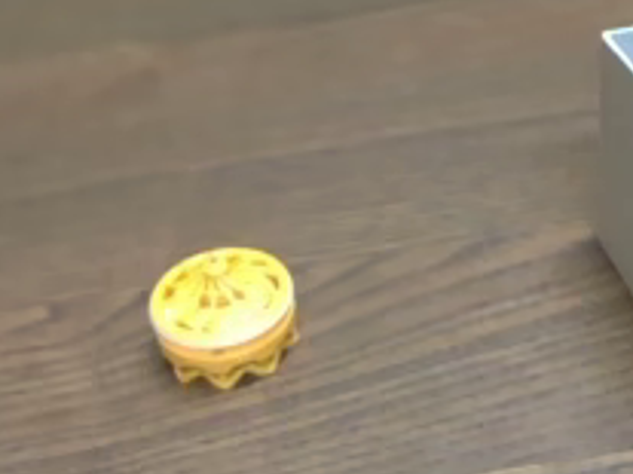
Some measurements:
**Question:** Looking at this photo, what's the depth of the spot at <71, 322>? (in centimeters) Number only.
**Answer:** 39.5

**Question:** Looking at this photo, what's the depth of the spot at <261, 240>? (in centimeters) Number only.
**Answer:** 42.4

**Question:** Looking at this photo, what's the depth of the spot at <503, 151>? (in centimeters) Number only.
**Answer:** 45.6

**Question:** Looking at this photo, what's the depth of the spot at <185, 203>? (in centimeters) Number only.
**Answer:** 45.3

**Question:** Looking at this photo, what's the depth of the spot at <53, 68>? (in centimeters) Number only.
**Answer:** 58.5

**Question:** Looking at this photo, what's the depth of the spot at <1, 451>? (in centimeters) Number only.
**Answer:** 34.6

